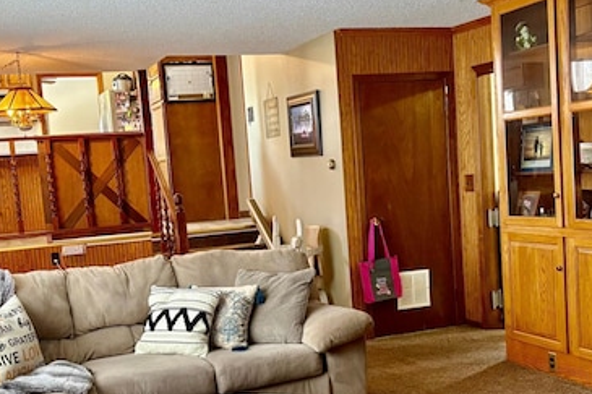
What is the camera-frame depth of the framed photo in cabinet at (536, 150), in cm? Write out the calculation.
Opposite edges: (536, 123), (536, 172)
True size across the line of sight ≈ 29.3 cm
Size in pixels = 172 - 123 = 49 px
Focal length ≈ 750 px
Depth = focal length × true size / size in pixels = 750 × 29.3 / 49 = 448.5 cm
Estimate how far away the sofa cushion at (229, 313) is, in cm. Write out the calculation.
Opposite edges: (230, 286), (230, 350)
True size across the line of sight ≈ 33.6 cm
Size in pixels = 350 - 286 = 64 px
Depth = focal length × true size / size in pixels = 750 × 33.6 / 64 = 393.8 cm
